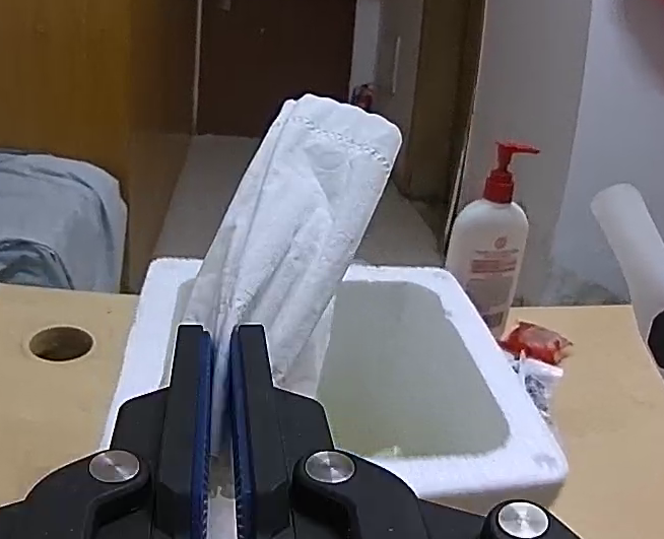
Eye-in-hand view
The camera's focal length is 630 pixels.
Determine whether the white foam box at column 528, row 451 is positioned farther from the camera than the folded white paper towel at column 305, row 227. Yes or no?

yes

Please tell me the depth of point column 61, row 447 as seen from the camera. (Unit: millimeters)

411 mm

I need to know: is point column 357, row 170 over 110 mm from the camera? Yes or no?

yes

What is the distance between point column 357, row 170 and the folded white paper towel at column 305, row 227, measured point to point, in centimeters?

2.6 cm

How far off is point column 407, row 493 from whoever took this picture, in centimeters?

8.2 cm

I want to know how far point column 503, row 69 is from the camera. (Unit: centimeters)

217.2 cm

